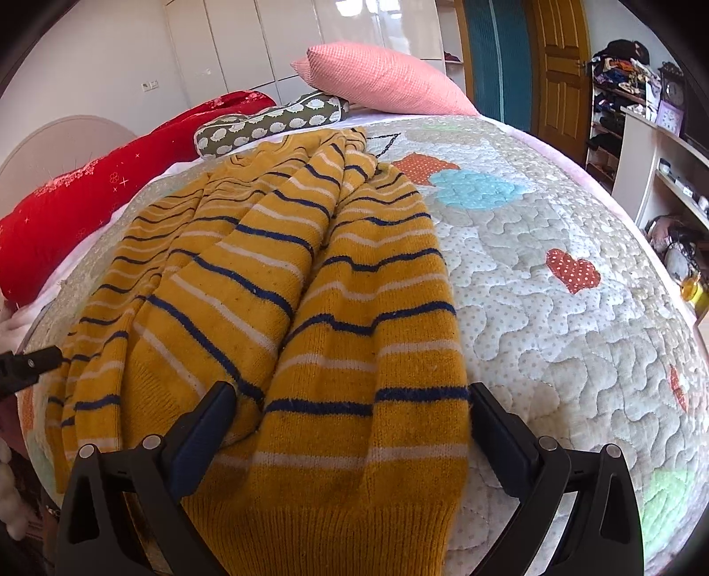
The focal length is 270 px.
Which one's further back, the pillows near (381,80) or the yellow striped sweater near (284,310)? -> the pillows
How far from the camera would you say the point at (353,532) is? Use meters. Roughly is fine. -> 0.06 m
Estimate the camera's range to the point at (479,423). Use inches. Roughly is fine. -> 3 in
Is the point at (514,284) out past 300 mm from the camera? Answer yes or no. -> no
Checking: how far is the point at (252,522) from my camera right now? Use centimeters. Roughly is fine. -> 7 cm
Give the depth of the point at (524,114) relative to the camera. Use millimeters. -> 1928 mm
